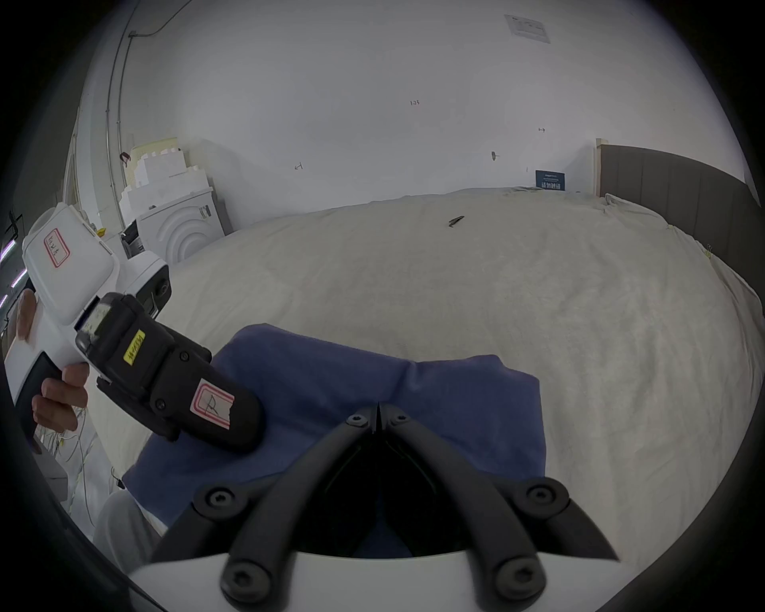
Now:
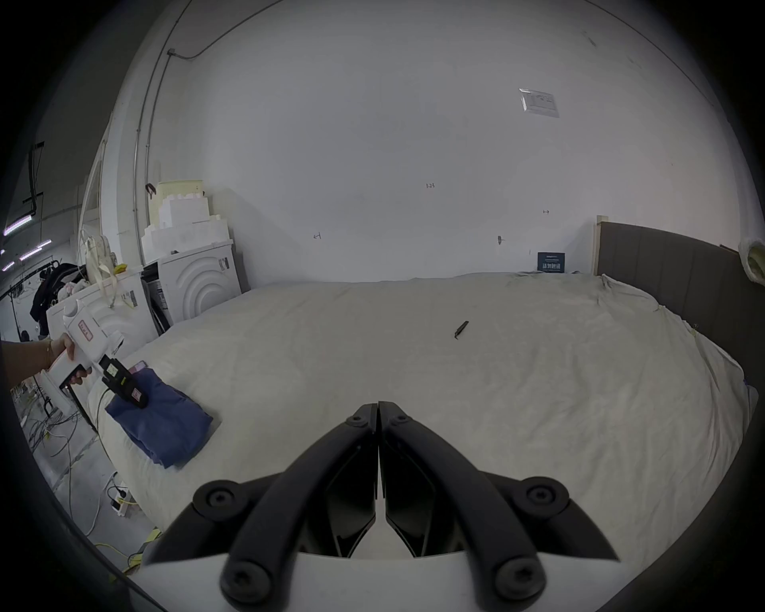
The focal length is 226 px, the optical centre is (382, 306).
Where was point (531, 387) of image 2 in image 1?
[547, 262]
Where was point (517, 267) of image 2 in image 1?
[514, 182]
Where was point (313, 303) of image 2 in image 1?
[295, 225]
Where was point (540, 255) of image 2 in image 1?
[538, 173]
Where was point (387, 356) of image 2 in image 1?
[369, 245]
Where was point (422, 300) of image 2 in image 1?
[411, 207]
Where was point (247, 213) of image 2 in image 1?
[225, 159]
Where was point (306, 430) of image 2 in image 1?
[264, 321]
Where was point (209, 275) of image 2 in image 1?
[191, 224]
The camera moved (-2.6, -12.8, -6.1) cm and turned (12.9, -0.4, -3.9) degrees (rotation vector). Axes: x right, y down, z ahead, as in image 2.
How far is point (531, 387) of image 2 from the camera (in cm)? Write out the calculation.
Same point in image 1: (547, 262)
Lens distortion: too large to triangulate
Depth by eye ~ 32.8 cm
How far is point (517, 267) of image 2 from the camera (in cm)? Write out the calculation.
Same point in image 1: (514, 182)
Lens distortion: too large to triangulate
Depth by eye ~ 103.9 cm
